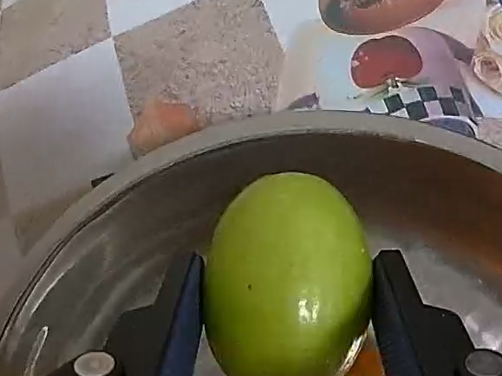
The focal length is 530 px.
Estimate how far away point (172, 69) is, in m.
0.212
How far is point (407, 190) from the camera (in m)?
0.165
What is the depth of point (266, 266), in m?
0.104
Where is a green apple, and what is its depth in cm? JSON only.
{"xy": [290, 293], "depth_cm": 10.1}
